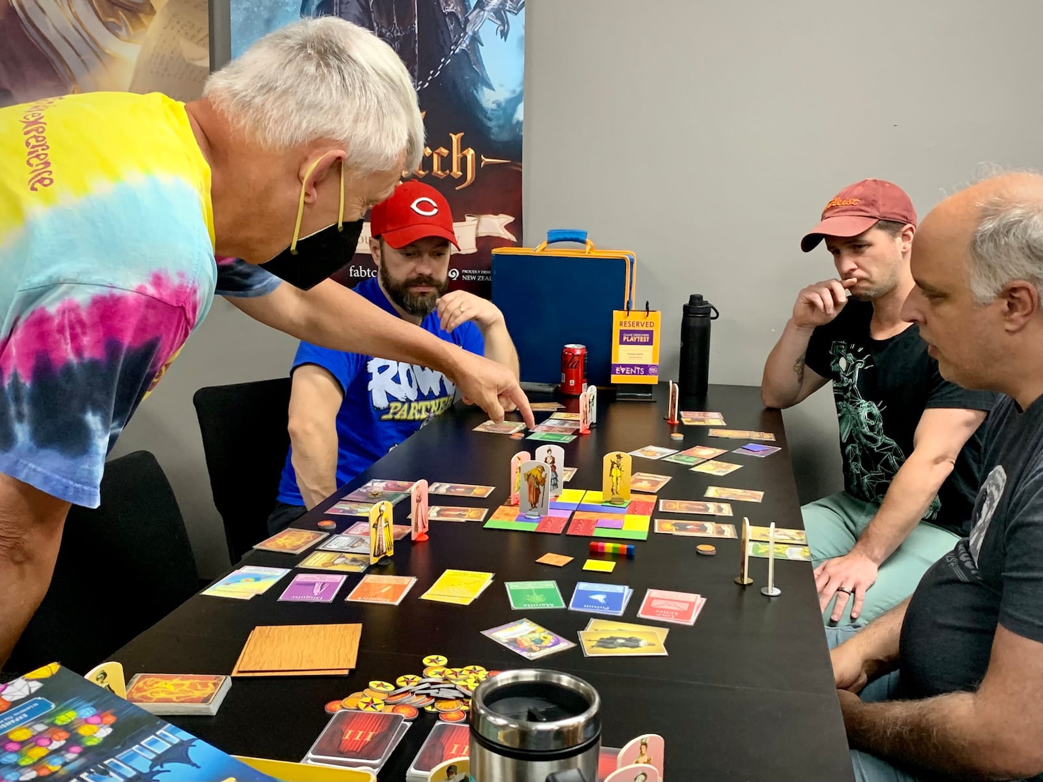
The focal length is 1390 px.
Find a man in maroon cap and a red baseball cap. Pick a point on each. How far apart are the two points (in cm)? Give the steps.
Man in maroon cap: at (877, 411), depth ~ 267.2 cm
Red baseball cap: at (860, 211), depth ~ 267.6 cm
Difference across the image ~ 38.7 cm
Depth difference = 267.6 - 267.2 = 0.4 cm
Straight-line distance = sqrt(difference across the image**2 + depth difference**2) = sqrt(38.7**2 + 0.4**2) = 38.7 cm
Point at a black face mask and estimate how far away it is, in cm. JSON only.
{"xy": [316, 247], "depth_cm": 182.5}
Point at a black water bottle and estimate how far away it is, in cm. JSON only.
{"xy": [696, 347], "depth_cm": 300.2}
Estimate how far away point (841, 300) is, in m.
2.735
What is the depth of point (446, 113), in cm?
321.1
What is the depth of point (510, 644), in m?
1.688
